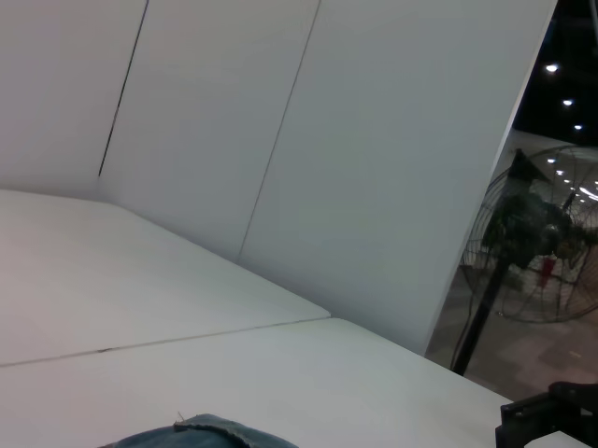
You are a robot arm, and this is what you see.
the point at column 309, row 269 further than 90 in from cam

no

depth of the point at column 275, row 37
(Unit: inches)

41.6 in

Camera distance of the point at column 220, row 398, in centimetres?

49.8 cm

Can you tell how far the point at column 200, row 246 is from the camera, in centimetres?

106.2 cm

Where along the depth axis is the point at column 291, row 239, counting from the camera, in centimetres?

101.2 cm

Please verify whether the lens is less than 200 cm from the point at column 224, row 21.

yes

